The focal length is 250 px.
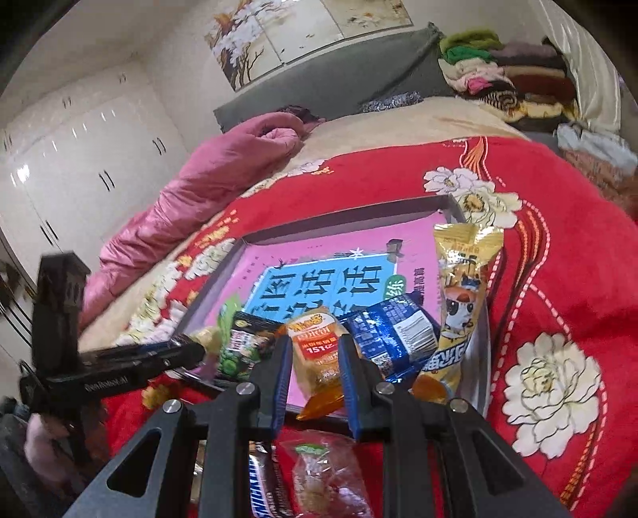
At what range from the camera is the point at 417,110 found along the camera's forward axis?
0.921 m

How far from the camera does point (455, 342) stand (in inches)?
4.02

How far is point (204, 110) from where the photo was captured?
2011 millimetres

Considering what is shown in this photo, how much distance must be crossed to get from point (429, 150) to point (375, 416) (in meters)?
0.515

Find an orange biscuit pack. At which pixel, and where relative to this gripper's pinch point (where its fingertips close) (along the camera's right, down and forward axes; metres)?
(319, 350), offset (0.001, 0.008, 0.017)

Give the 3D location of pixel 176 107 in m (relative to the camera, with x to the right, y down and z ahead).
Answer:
(-1.652, -2.031, 2.013)

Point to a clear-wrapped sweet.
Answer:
[331, 474]

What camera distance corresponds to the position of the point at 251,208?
20.68 inches

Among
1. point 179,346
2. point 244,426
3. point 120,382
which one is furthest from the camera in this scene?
point 179,346

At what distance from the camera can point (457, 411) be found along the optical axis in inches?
2.43

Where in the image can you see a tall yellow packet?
[462, 303]

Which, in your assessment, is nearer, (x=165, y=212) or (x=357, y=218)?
(x=357, y=218)

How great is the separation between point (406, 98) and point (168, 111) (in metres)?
2.704

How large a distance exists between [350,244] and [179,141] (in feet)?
10.121

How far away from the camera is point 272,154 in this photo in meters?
0.843

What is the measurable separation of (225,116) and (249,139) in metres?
1.778

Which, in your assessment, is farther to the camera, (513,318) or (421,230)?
(421,230)

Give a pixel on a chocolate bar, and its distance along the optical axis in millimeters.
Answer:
[263, 485], 116 millimeters

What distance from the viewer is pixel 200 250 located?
17.95 inches

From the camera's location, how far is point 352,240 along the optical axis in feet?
0.925

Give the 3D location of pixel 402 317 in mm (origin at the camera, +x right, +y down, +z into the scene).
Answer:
(57, 26, 154)
